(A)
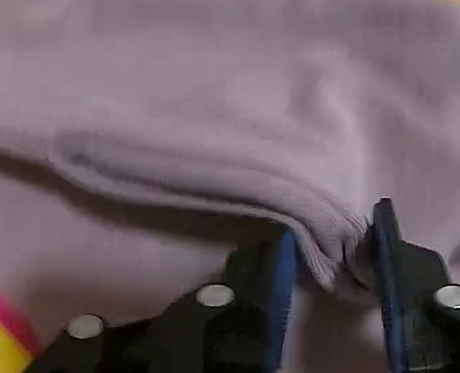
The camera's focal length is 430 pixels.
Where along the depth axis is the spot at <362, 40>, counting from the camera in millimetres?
195 millimeters
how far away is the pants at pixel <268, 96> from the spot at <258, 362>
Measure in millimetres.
143 millimeters
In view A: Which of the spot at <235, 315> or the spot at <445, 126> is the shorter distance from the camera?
the spot at <235, 315>
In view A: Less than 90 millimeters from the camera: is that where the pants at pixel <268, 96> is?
no
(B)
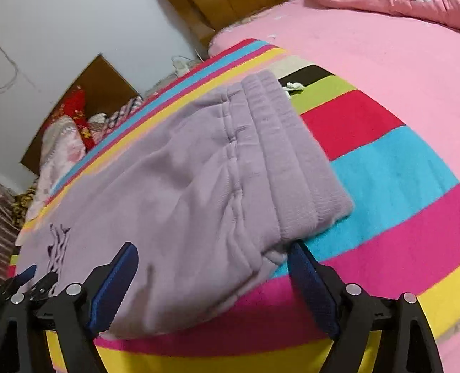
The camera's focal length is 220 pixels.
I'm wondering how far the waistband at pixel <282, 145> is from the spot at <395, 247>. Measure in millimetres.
93 millimeters
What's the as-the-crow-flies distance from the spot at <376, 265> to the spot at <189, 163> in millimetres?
149 millimeters
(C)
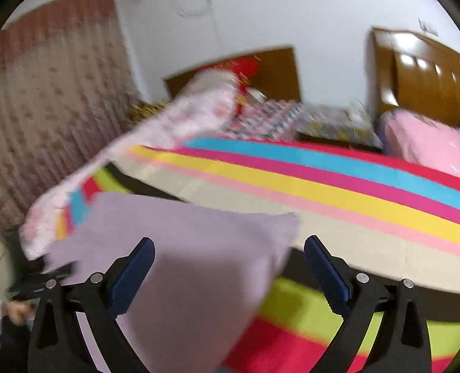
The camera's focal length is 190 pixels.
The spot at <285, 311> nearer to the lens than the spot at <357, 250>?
yes
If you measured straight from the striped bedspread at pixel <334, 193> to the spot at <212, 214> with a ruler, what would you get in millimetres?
190 millimeters
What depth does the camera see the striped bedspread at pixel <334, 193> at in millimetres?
262 millimeters
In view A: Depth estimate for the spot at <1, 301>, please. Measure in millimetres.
167 millimeters
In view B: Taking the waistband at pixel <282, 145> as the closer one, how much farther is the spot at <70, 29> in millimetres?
828 millimeters
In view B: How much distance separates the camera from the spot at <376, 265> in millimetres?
92 millimeters
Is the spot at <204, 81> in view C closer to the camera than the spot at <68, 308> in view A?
no
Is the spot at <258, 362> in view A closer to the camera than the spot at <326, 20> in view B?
yes
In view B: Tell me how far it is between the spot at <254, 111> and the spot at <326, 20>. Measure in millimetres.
727 millimeters
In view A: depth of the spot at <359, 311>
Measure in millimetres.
133 millimeters
